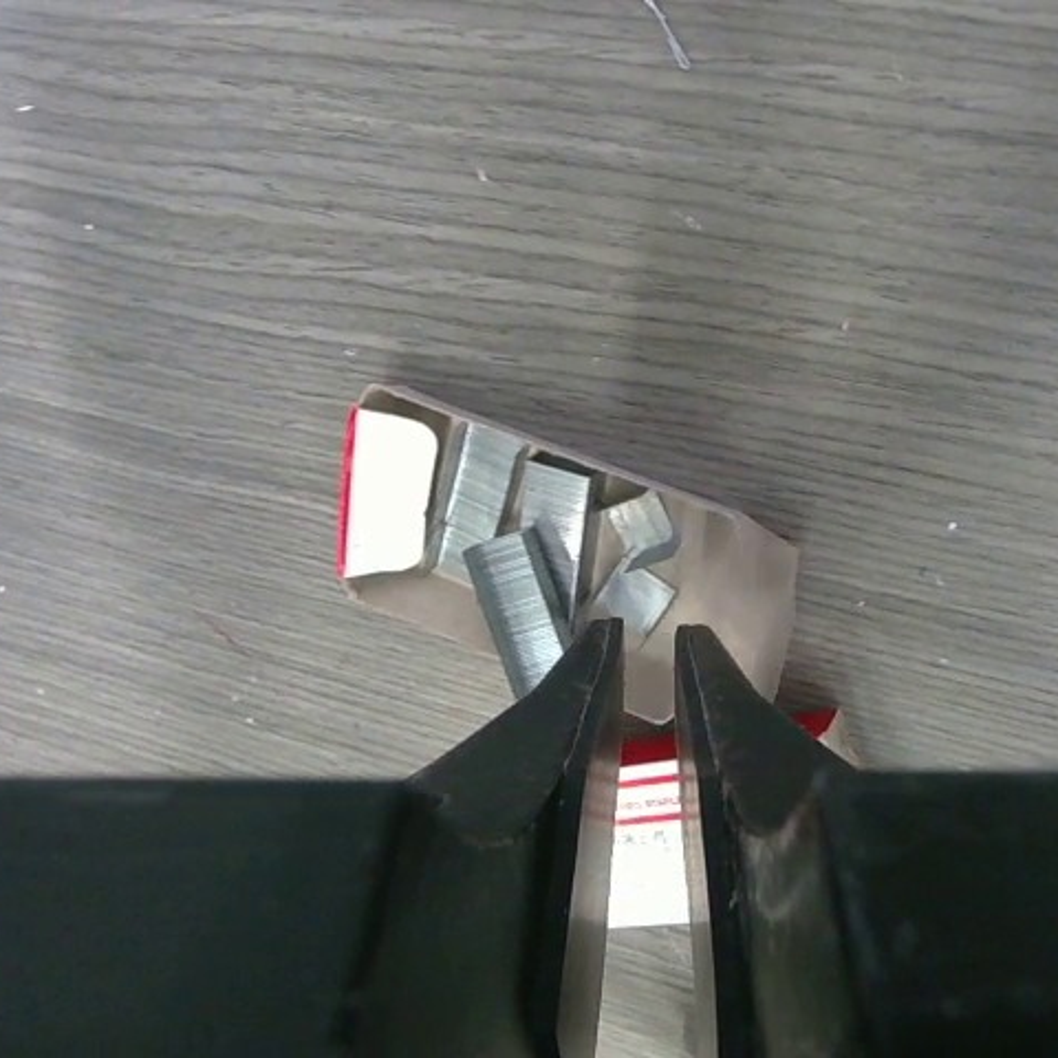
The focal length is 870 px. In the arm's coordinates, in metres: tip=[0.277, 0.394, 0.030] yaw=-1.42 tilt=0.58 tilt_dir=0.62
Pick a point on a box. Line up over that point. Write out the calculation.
Box: pixel (728, 571)
Where the gripper would land: (666, 614)
Offset right in the picture ~ 0.012 m
Offset up in the picture ~ 0.010 m
Picture right, in the arm's axes = (cos(yaw), sin(yaw)) = (cos(-1.42), sin(-1.42)) = (0.150, -0.989)
Picture up, in the arm's axes = (-sin(yaw), cos(yaw)) = (0.989, 0.150)
Move = offset right * picture right + offset up * picture up = 0.012 * (0.150, -0.989) + 0.010 * (0.989, 0.150) = (0.012, -0.010) m
New position = tip + move = (0.277, 0.394) + (0.012, -0.010) = (0.289, 0.384) m
Length of the move = sqrt(0.012**2 + (-0.010)**2) = 0.016 m
Lined up already (within 0.02 m)? 0.016 < 0.02, so yes
